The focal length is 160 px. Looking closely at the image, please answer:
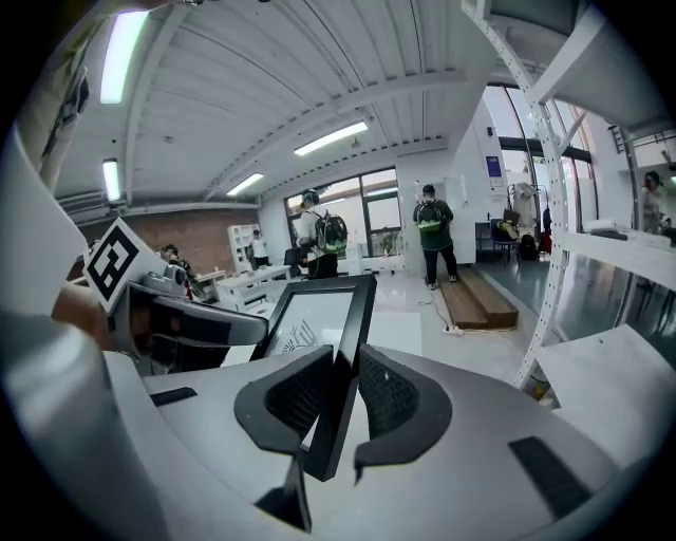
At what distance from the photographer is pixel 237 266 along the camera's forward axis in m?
4.437

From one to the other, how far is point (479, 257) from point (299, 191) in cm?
500.4

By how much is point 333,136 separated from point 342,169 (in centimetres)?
183.5

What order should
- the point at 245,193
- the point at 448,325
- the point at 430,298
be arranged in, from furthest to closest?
the point at 245,193 → the point at 430,298 → the point at 448,325

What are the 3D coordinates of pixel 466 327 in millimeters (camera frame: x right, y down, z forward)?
(1257, 593, 1368)

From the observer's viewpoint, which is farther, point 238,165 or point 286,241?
point 286,241

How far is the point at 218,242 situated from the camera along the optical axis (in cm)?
399.5

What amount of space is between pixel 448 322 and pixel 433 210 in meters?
1.585

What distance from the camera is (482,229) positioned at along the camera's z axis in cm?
258.5

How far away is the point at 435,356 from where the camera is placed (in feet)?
3.876

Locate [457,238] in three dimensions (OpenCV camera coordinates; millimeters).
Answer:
(2193, -606, 2695)

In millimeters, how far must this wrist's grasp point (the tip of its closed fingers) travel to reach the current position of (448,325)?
1828

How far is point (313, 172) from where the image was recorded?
13.281 ft

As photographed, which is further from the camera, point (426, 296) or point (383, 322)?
point (426, 296)

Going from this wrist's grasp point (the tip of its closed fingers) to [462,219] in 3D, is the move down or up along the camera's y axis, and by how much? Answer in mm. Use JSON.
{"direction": "up", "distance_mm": 1021}

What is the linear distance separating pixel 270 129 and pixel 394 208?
3.082 meters

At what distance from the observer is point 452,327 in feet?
4.653

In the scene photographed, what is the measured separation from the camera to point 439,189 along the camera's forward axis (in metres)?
2.668

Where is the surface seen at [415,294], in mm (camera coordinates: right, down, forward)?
(1157, 402, 2462)

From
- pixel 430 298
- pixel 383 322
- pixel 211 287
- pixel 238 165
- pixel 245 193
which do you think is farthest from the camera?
pixel 245 193

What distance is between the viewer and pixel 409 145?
288.9cm

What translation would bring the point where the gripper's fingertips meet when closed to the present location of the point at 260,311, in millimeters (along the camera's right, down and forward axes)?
(-423, 160, 645)

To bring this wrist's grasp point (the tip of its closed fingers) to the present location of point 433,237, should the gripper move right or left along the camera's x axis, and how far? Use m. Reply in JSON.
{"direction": "right", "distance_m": 1.400}

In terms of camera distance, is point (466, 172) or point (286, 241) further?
point (286, 241)

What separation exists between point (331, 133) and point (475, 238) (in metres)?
3.199

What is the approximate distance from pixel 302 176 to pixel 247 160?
2007mm

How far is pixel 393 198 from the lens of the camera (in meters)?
3.651
